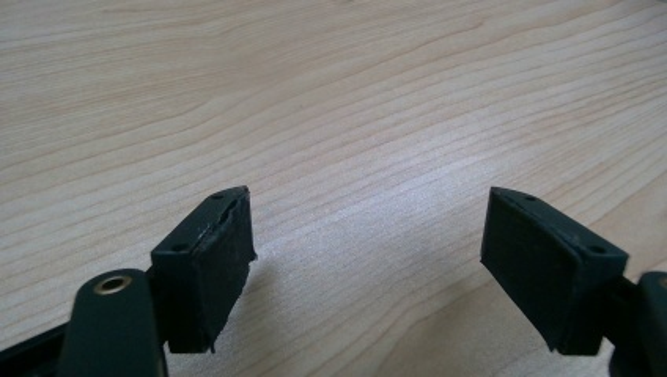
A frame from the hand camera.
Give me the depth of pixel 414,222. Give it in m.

0.122 m

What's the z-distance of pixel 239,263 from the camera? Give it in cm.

8.3 cm

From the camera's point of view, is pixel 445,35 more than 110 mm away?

yes

